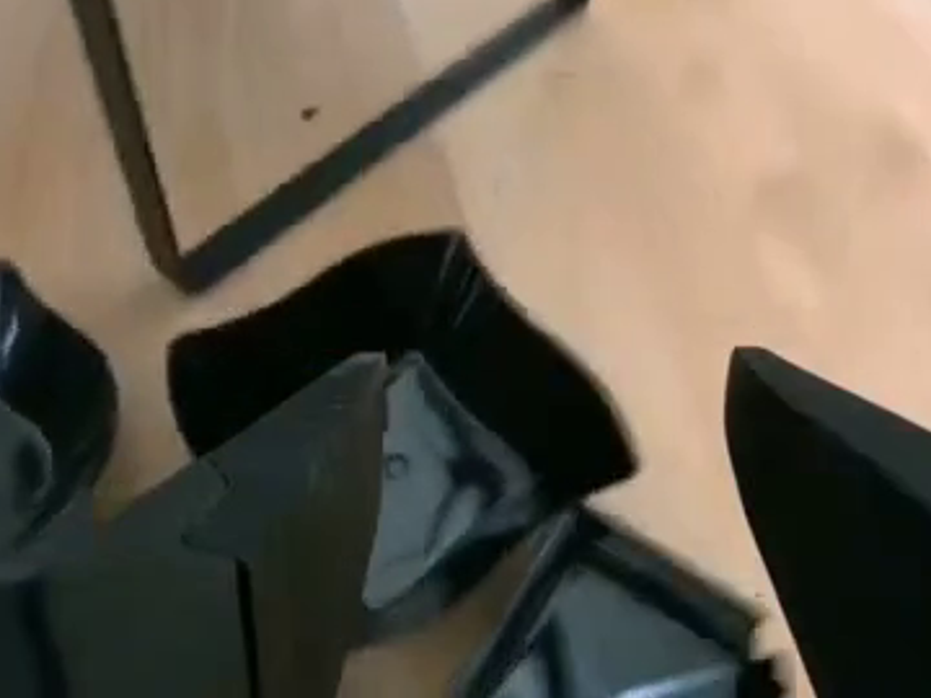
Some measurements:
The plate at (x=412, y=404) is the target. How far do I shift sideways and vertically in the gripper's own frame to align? left: 2.5 centimetres, down: 5.8 centimetres
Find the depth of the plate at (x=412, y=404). 21.2 centimetres
